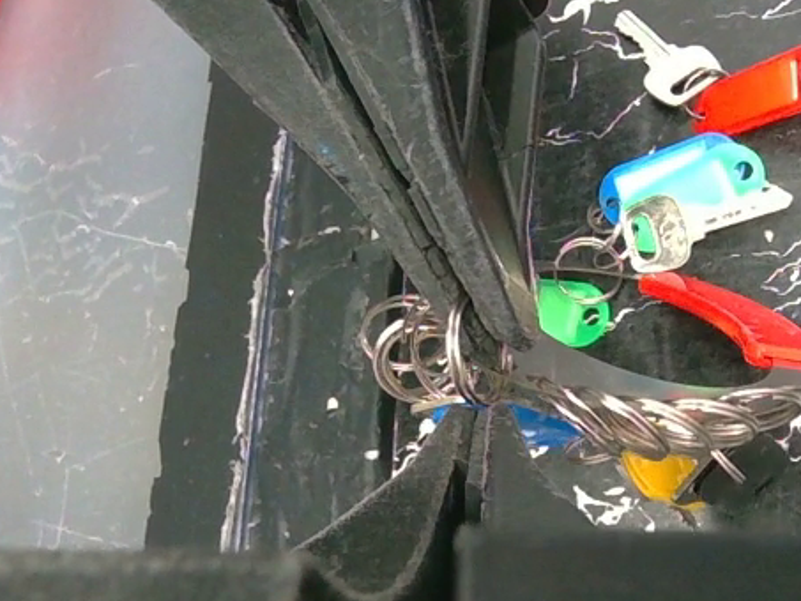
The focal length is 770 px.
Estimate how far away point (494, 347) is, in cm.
15.1
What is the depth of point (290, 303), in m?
0.33
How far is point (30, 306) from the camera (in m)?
0.42
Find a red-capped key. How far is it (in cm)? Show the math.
Pixel: (782, 85)
Edges: (751, 65), (775, 121)
Size in the image = sqrt((775 - 751)**2 + (121 - 65)**2) = 61 px
Actual size ~ 2.0 cm
Distance from the camera = focal length * actual size / size in the image = 770 * 2.0 / 61 = 25.2 cm
